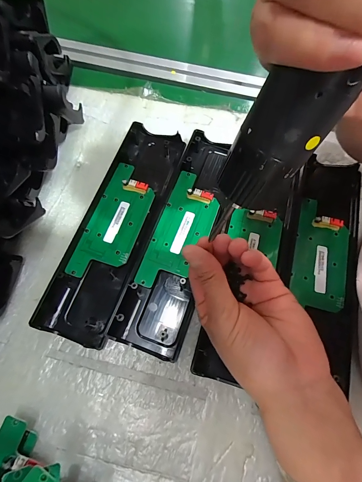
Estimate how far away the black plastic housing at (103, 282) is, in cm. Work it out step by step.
Endpoints: (150, 133), (64, 337)
Physical size: about 23.8 cm
Apparent size = sqrt((150 - 64)^2 + (337 - 133)^2) = 221 px
Focal length: about 270 px
Depth = focal length * physical size / apparent size = 270 * 23.8 / 221 = 29.1 cm
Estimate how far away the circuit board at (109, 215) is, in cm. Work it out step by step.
Endpoints: (134, 167), (79, 278)
Physical size: about 13.2 cm
Apparent size = sqrt((134 - 79)^2 + (278 - 167)^2) = 124 px
Depth = focal length * physical size / apparent size = 270 * 13.2 / 124 = 28.7 cm
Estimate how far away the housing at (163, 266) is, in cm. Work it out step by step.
Endpoints: (224, 144), (140, 350)
Physical size: about 23.6 cm
Apparent size = sqrt((224 - 140)^2 + (350 - 144)^2) = 222 px
Depth = focal length * physical size / apparent size = 270 * 23.6 / 222 = 28.7 cm
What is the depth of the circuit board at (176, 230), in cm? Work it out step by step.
Endpoints: (196, 175), (145, 287)
Physical size: about 13.0 cm
Apparent size = sqrt((196 - 145)^2 + (287 - 175)^2) = 123 px
Depth = focal length * physical size / apparent size = 270 * 13.0 / 123 = 28.5 cm
